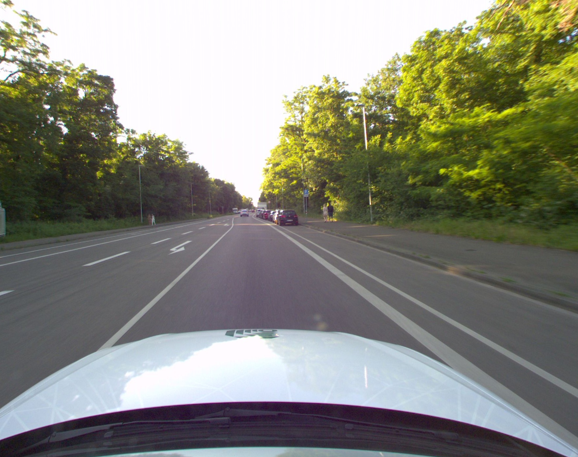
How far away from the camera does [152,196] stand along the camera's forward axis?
47792 millimetres

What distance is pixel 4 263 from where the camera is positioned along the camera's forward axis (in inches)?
403

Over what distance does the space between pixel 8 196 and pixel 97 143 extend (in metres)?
13.5

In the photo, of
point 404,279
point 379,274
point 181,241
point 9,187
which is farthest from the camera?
point 9,187

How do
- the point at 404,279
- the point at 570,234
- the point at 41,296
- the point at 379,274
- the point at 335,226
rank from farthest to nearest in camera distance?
the point at 335,226, the point at 570,234, the point at 379,274, the point at 404,279, the point at 41,296

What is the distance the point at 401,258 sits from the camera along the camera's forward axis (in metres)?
10.1

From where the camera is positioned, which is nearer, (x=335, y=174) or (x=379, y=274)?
(x=379, y=274)

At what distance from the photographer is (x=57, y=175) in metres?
32.1

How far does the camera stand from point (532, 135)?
12.5 m

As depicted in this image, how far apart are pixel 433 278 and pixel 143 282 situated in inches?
248

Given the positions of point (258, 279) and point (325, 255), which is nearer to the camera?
point (258, 279)

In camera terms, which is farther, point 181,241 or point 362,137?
point 362,137

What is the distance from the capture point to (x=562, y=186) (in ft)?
42.9

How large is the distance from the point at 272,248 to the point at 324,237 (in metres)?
5.27

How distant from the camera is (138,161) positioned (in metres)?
46.9

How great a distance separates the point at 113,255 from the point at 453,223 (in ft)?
45.5

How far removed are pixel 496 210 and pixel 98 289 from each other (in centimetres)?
1507

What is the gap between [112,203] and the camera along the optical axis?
3954 cm

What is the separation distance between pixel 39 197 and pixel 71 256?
2935 cm

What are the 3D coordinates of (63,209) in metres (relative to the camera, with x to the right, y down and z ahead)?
(-26.58, -2.11, 34.13)

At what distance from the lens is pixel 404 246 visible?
1169cm

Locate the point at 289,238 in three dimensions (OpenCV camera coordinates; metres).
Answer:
(-0.09, 0.48, 16.84)

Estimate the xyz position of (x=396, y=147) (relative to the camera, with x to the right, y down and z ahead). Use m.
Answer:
(7.26, -5.59, 22.80)
